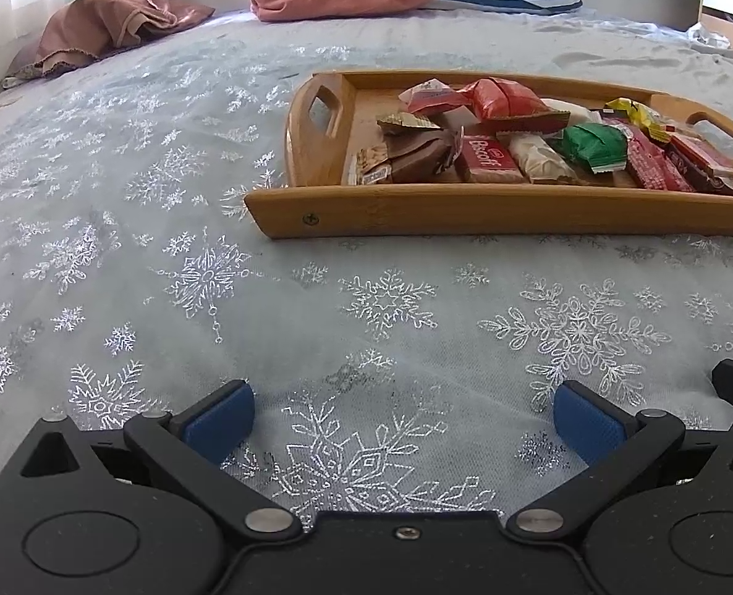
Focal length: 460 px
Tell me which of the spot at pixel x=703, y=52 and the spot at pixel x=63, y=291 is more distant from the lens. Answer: spot at pixel x=703, y=52
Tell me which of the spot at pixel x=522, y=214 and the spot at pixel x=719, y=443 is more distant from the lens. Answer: spot at pixel x=522, y=214
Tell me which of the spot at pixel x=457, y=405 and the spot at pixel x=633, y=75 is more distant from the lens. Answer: spot at pixel x=633, y=75
